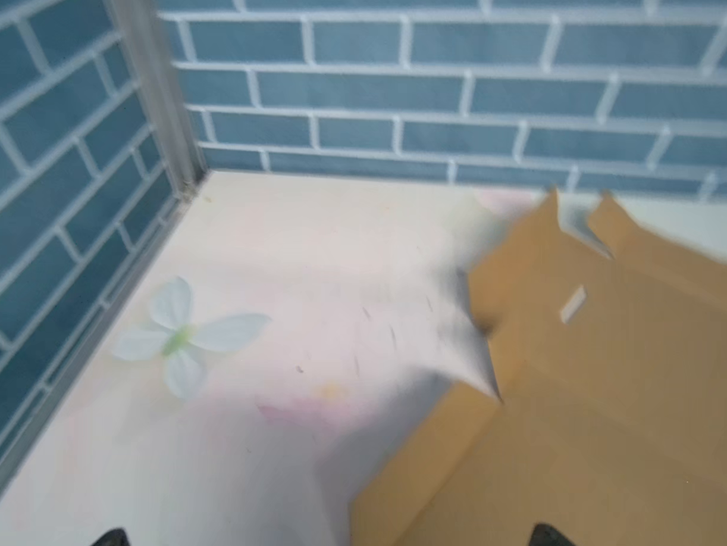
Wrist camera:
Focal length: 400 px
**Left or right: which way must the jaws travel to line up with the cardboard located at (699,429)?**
right

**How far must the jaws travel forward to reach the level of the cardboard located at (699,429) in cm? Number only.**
12

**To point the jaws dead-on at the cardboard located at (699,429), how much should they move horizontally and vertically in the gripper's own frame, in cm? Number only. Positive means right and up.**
23, -8

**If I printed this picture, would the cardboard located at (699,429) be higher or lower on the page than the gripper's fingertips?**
higher

